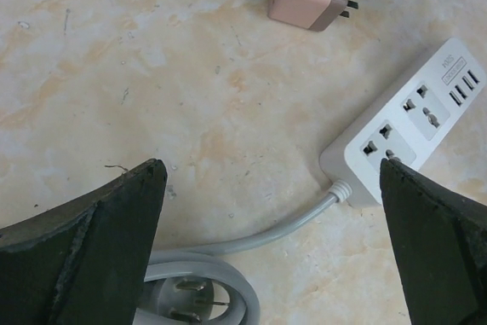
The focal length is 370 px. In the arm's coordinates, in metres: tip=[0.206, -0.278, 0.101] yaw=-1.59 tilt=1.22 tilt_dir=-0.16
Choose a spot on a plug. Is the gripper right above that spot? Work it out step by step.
Plug: at (309, 1)
Spot straight below the gripper: (222, 194)
Offset right in the picture: about 0.046 m
Offset up in the picture: about 0.125 m
Picture right, in the arm's axes = (cos(yaw), sin(yaw)) = (cos(-1.59), sin(-1.59)) = (-0.019, -1.000)
Picture up, in the arm's axes = (-sin(yaw), cos(yaw)) = (1.000, -0.019)
Move = offset right * picture right + offset up * picture up = 0.046 * (-0.019, -1.000) + 0.125 * (1.000, -0.019) = (0.124, -0.048) m
Target = tip + move = (0.206, -0.278) + (0.124, -0.048) = (0.330, -0.326) m
Length of the move = sqrt(0.124^2 + (-0.048)^2) = 0.133 m
Lined up (within 0.02 m)? 0.133 >= 0.02, so no
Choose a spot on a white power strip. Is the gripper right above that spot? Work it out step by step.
White power strip: at (404, 124)
Spot straight below the gripper: (222, 194)
Offset right in the picture: about 0.119 m
Offset up in the picture: about 0.049 m
Picture right, in the arm's axes = (cos(yaw), sin(yaw)) = (cos(-1.59), sin(-1.59)) = (-0.019, -1.000)
Picture up, in the arm's axes = (-sin(yaw), cos(yaw)) = (1.000, -0.019)
Move = offset right * picture right + offset up * picture up = 0.119 * (-0.019, -1.000) + 0.049 * (1.000, -0.019) = (0.047, -0.120) m
Target = tip + move = (0.206, -0.278) + (0.047, -0.120) = (0.253, -0.398) m
Length of the move = sqrt(0.047^2 + (-0.120)^2) = 0.129 m
Lined up (within 0.02 m)? 0.129 >= 0.02, so no
